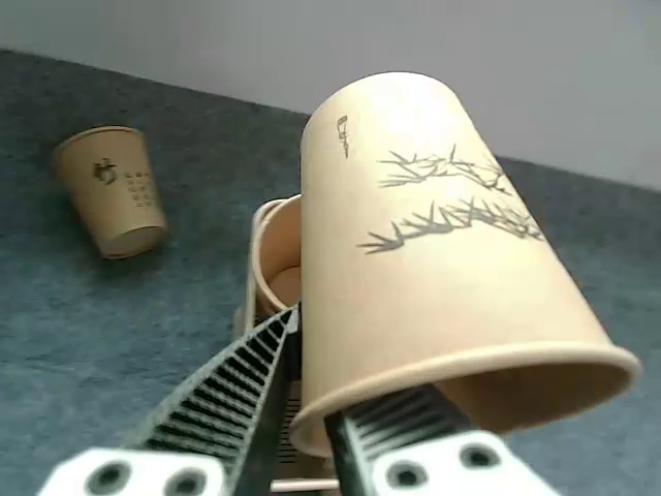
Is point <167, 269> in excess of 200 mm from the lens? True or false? true
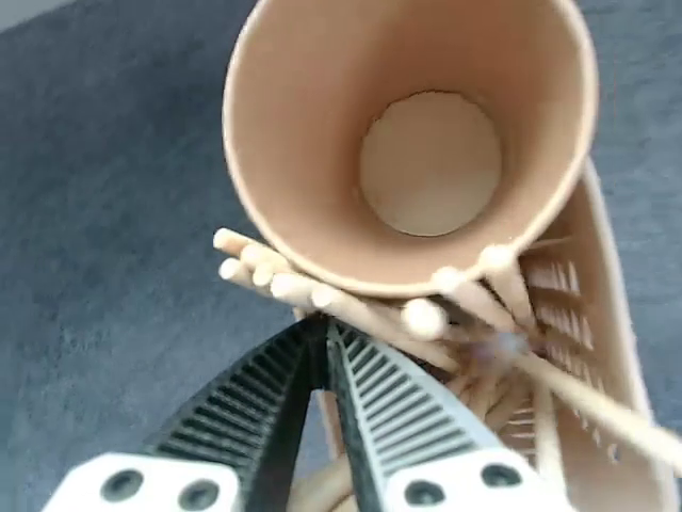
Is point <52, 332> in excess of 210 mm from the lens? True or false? true
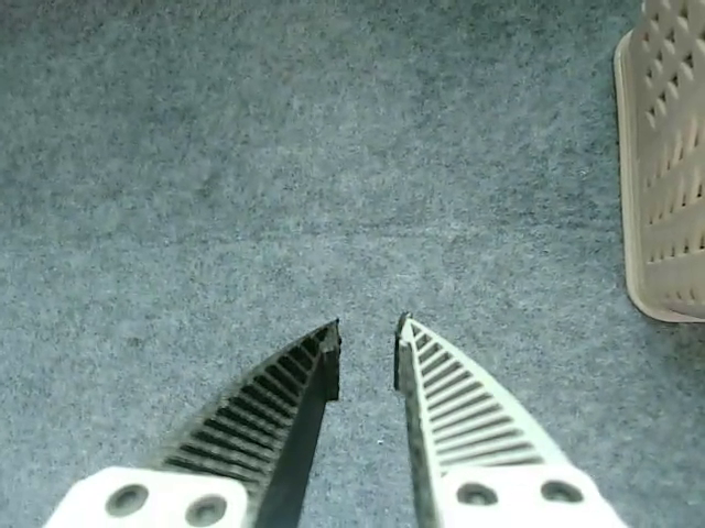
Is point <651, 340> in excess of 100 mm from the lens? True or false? true
